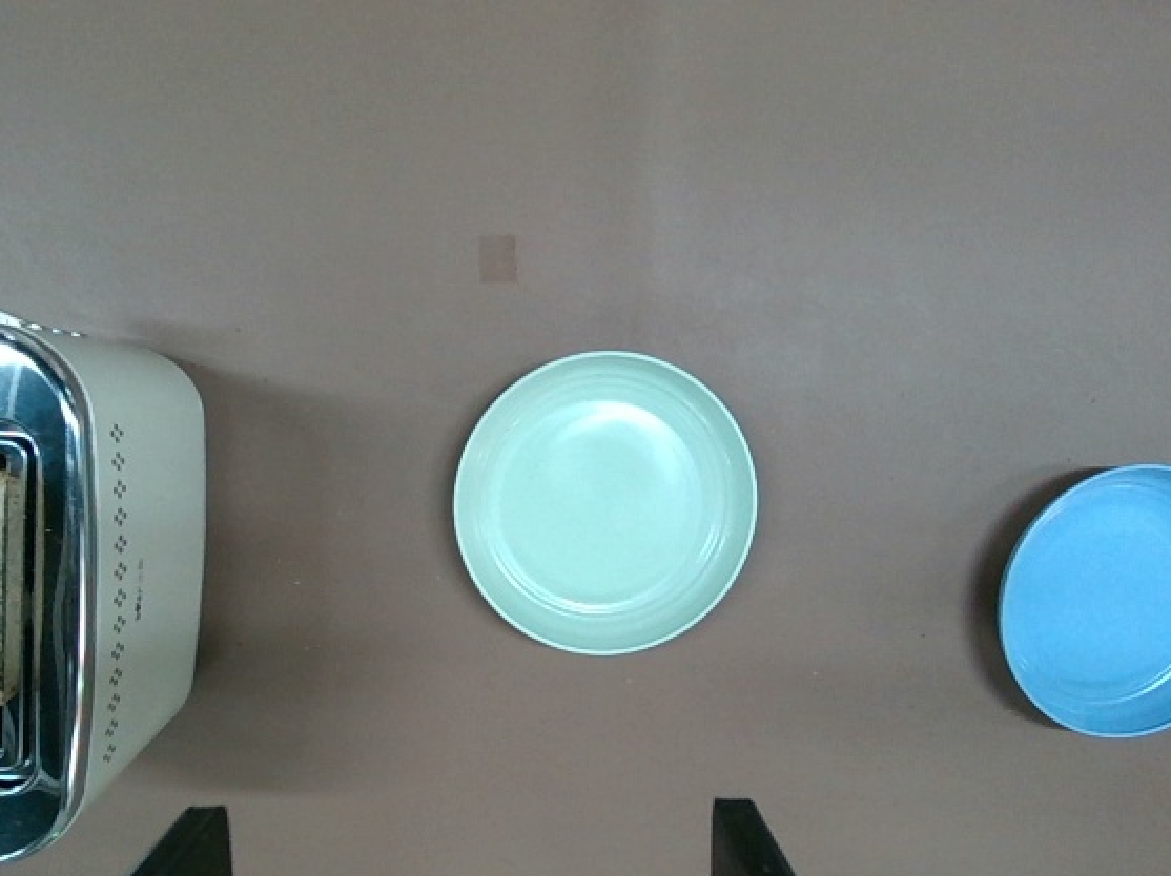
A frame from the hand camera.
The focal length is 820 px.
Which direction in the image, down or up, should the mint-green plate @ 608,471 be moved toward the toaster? down
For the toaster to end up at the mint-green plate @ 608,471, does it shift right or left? right
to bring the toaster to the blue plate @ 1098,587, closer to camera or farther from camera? farther
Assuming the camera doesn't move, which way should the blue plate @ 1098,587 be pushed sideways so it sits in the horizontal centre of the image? left
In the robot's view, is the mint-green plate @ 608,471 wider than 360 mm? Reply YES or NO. NO
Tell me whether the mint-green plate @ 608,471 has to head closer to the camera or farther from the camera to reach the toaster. closer
